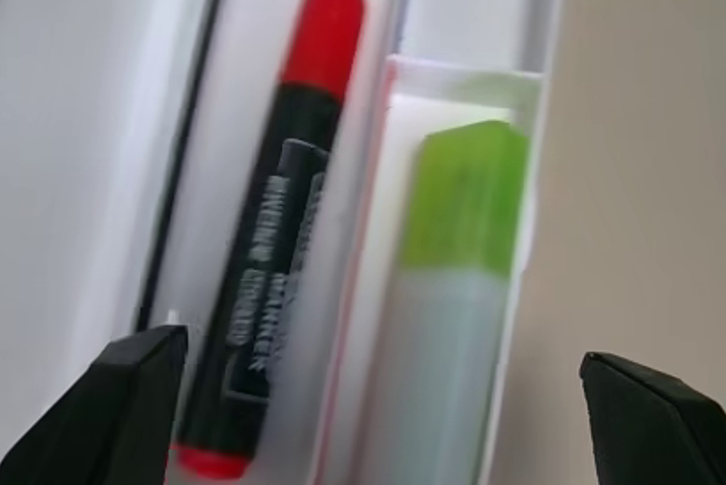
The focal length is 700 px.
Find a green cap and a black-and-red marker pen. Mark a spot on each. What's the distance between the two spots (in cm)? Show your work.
Green cap: pixel (464, 221), depth ≈ 15.5 cm
Black-and-red marker pen: pixel (222, 420), depth ≈ 15.5 cm
Offset across the image ≈ 6.9 cm
Depth offset = 15.5 − 15.5 = 0.0 cm
Total distance = √(offset across the image² + depth offset²) = √(6.9² + 0.0²) = 6.9 cm
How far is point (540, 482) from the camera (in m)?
0.157
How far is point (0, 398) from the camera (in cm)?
14.1
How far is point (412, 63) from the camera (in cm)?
17.3
